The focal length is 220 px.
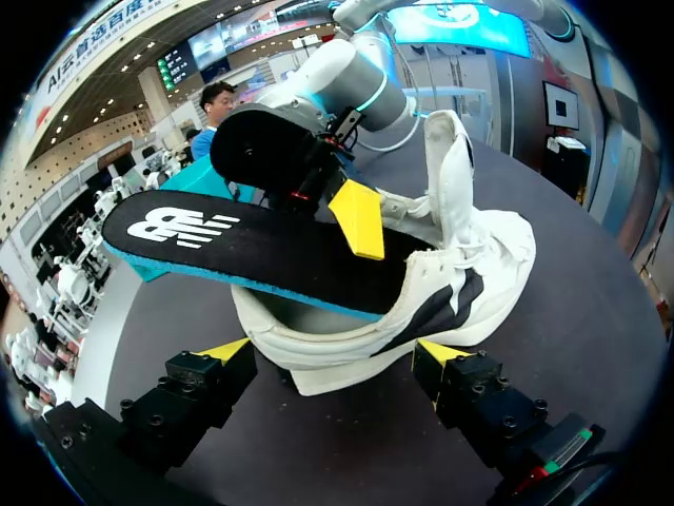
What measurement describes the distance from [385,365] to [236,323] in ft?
0.61

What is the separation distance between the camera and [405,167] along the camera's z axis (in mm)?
428

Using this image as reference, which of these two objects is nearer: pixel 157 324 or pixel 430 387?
pixel 430 387

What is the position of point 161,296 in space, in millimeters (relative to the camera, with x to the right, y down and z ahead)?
(-342, 76, 337)

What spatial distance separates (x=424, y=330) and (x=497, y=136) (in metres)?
2.02

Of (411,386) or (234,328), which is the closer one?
(411,386)

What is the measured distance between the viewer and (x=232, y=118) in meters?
0.13

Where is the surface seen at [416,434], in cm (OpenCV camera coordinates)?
(6.3, 13.6, 12.3)

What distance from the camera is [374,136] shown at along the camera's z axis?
63.9 centimetres

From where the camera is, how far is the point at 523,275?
0.14m

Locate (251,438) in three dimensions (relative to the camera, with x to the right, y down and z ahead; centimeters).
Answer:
(-7.8, 16.6, 14.6)

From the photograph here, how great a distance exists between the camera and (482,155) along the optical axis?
0.40 m

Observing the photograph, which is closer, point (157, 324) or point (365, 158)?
point (157, 324)

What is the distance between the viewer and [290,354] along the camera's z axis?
0.417 ft

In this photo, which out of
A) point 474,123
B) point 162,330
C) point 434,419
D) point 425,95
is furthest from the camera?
point 474,123

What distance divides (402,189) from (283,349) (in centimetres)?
33.3

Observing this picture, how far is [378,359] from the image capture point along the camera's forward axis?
0.16 metres

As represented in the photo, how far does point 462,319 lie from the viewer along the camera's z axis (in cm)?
14.2

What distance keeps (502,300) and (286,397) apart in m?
0.21

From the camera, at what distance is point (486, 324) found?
15.0 cm

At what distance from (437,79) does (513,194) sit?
4064mm

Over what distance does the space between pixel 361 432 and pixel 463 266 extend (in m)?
0.15

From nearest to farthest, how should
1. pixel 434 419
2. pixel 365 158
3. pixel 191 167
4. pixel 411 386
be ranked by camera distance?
1. pixel 434 419
2. pixel 411 386
3. pixel 365 158
4. pixel 191 167
